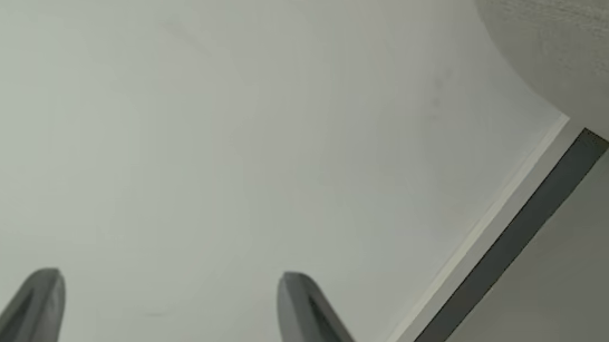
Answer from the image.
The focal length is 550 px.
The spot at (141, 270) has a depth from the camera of 60.9 cm.
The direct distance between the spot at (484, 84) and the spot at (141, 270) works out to 41.5 cm.
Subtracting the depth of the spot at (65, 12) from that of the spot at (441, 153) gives 14.8 cm.
